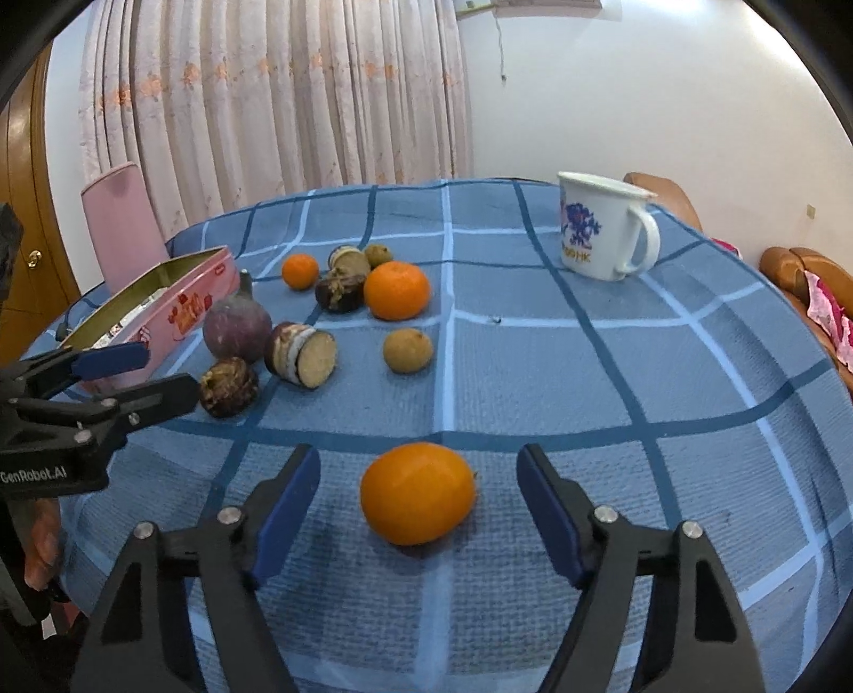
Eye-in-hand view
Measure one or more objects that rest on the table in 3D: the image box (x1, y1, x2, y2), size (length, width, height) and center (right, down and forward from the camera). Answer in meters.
1. orange fruit: [360, 442, 476, 546], [0.037, 0.029, 0.030], [-0.002, 0.055, 0.104] m

